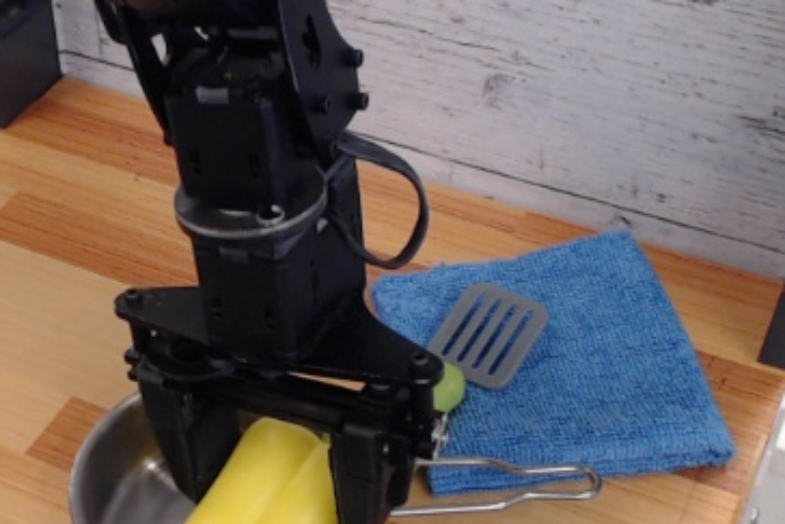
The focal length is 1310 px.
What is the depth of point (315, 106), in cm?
31.7
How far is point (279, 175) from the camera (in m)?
0.323
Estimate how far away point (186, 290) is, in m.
0.389
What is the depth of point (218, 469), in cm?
41.8
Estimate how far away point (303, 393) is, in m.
0.372
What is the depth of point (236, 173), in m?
0.325
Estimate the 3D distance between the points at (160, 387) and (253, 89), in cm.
10.7
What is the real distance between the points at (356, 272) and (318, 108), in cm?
7.0
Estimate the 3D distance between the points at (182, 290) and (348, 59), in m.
0.091
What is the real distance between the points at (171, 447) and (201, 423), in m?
0.012
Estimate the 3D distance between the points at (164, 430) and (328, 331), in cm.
6.4
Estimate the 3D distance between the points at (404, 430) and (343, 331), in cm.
3.2
